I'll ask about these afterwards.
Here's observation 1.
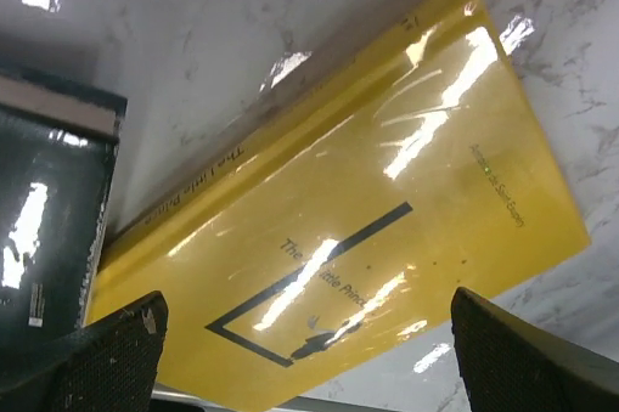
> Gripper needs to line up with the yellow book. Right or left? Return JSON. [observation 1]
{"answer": "right"}
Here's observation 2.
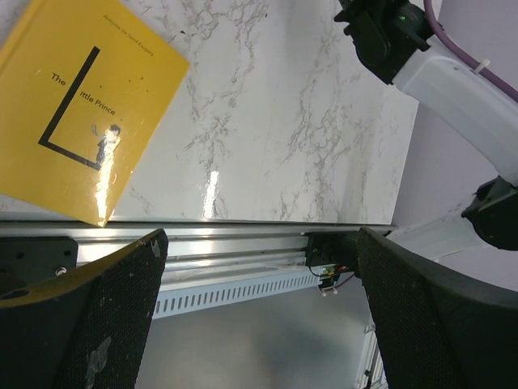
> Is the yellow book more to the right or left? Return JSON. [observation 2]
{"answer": "left"}
